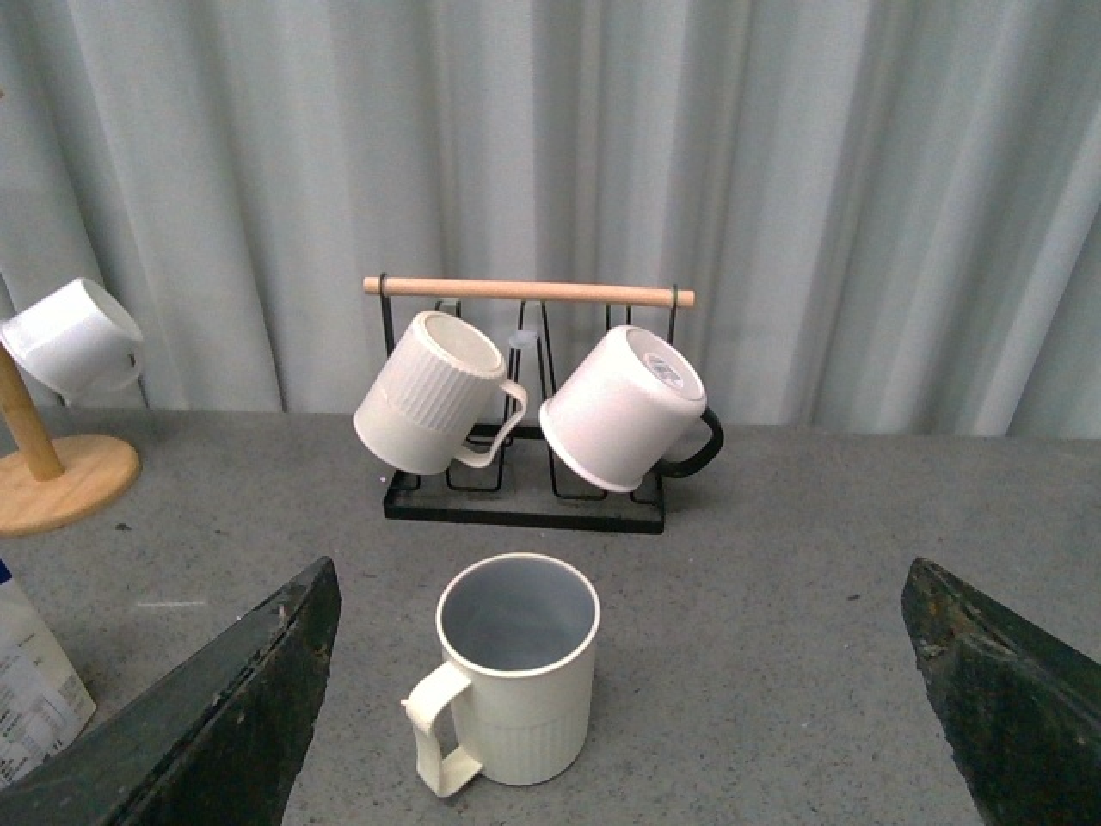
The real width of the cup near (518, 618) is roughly 7.6 centimeters.
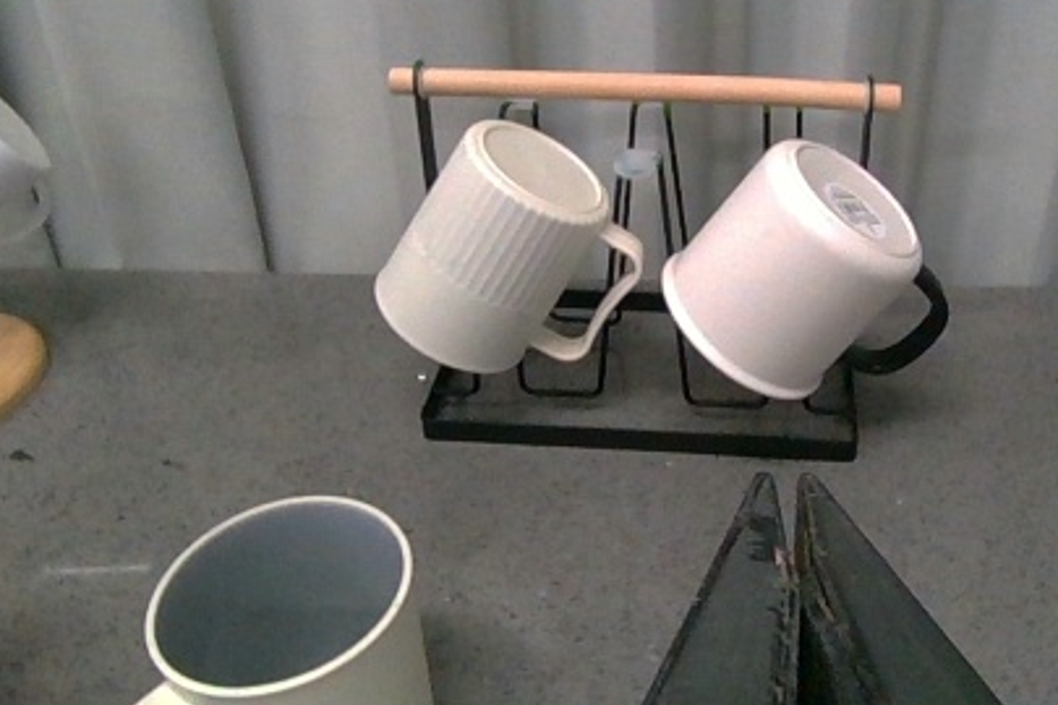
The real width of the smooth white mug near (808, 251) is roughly 11.4 centimeters.
